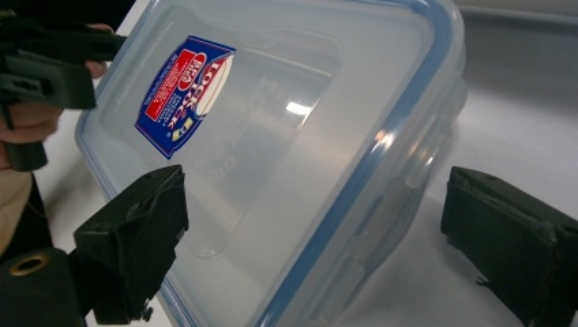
From where this photo was taken, how far away is the spot at pixel <570, 98>, in mm? Leave out the unit.

111

closest to cam between the spot at pixel <59, 72> and the spot at pixel <533, 288>?

spot at pixel <533, 288>

Looking at this photo, what's the depth of the spot at pixel <464, 143>, in mm? Leave out the unit.

126

Calculate the distance from the spot at pixel <472, 160> to the spot at pixel <533, 288>. [mm] Leave out the unit.

71

Let me know the depth of the spot at pixel <472, 160>. [mm] Leave out the unit.

122

